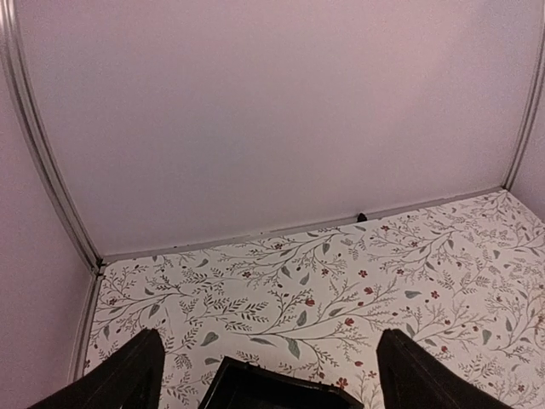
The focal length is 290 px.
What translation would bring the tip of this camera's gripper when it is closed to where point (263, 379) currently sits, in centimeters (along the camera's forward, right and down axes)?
(20.2, -0.8, 15.7)

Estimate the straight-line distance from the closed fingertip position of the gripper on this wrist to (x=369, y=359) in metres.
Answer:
0.36

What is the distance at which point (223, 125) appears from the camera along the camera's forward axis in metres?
0.48

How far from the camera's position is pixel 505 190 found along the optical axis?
2.262 ft

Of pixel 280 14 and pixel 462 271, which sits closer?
pixel 280 14

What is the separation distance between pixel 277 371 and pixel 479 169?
28.79 inches

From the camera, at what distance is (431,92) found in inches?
20.24

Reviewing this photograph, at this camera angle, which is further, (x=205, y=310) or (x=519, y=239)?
(x=519, y=239)

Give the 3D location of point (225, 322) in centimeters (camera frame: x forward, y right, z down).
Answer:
(43.5, -7.1, 19.6)

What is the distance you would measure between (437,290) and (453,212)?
10.56 inches

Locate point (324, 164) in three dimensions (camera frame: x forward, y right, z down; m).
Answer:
(0.563, 0.107, -0.072)

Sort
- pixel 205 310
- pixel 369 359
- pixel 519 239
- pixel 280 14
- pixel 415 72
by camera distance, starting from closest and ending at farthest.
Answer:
pixel 369 359 < pixel 280 14 < pixel 205 310 < pixel 415 72 < pixel 519 239

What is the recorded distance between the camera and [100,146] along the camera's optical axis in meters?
0.45

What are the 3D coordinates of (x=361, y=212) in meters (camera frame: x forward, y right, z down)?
(0.654, 0.214, 0.028)

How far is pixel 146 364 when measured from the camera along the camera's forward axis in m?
0.08

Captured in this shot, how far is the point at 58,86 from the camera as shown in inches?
14.57

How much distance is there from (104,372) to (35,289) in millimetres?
453

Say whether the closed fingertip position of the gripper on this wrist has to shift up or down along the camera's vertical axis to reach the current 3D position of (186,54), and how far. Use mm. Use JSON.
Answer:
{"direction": "up", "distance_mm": 278}

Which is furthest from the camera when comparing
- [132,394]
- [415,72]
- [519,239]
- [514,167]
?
[514,167]

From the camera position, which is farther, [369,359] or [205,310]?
[205,310]

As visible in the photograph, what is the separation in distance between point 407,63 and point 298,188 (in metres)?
0.33

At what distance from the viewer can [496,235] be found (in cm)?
54.2

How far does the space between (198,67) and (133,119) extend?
0.459 feet

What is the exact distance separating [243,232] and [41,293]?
419mm

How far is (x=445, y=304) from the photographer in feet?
1.39

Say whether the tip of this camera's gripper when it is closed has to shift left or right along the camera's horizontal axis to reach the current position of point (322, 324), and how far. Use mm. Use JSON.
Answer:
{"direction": "right", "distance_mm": 82}

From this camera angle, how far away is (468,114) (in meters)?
0.56
